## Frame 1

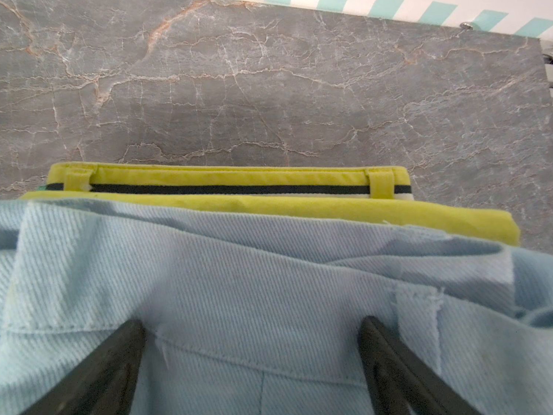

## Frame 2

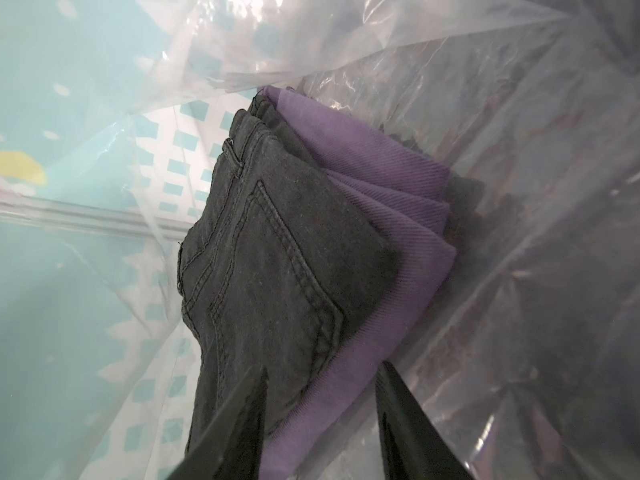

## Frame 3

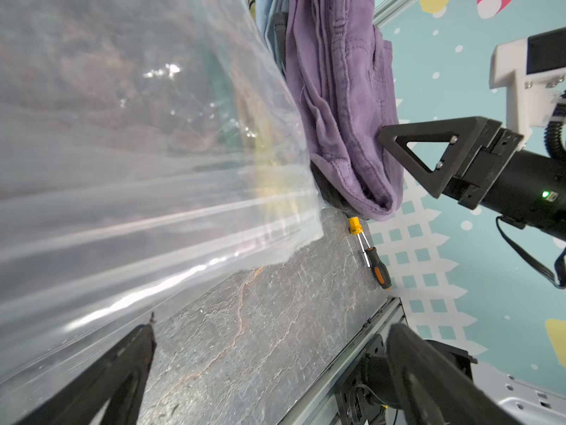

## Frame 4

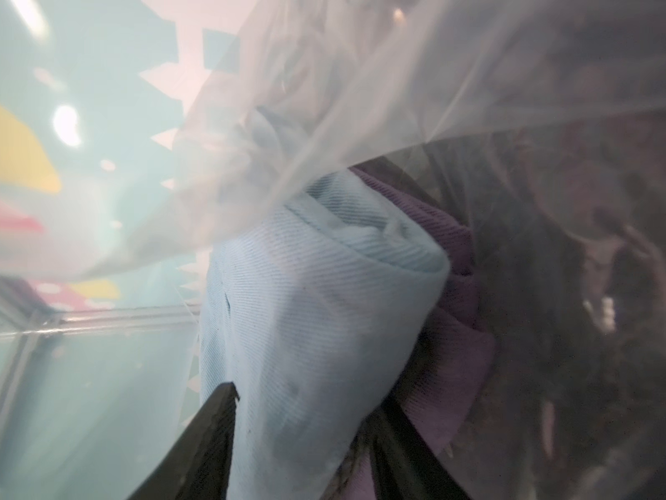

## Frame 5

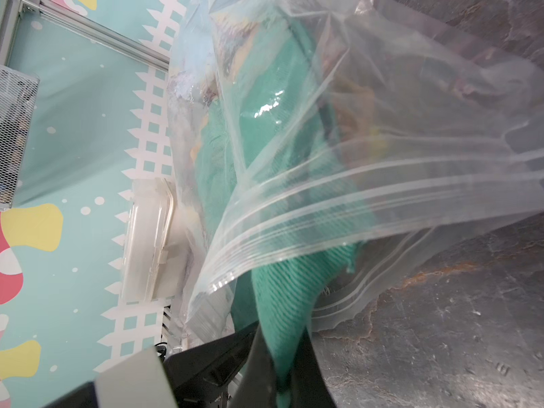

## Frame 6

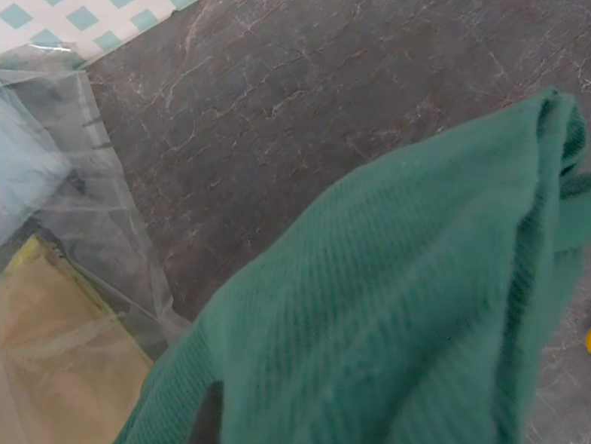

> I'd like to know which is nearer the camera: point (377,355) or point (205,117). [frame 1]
point (377,355)
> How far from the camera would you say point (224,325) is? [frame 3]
9.5 inches
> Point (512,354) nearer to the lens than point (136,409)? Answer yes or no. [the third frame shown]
no
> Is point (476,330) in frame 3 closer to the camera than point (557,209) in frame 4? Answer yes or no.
no
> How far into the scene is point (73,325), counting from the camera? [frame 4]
18.4 inches
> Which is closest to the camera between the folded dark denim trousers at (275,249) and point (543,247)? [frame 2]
point (543,247)
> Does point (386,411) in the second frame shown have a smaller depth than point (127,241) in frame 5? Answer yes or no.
yes
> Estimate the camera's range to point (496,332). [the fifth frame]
5.6 inches
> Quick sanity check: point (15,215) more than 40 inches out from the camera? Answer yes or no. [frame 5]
no
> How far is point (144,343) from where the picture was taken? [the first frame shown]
3.6 inches
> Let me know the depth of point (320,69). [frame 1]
9.7 inches
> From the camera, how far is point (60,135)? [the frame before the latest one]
23.8 inches
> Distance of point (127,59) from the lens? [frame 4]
8.4 inches
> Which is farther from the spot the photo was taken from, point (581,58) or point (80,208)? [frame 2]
point (80,208)
